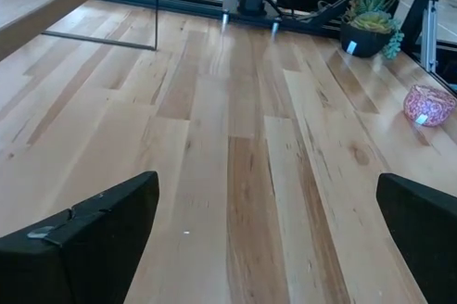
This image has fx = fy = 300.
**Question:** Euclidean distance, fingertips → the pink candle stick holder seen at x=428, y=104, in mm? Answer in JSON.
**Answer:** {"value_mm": 396}

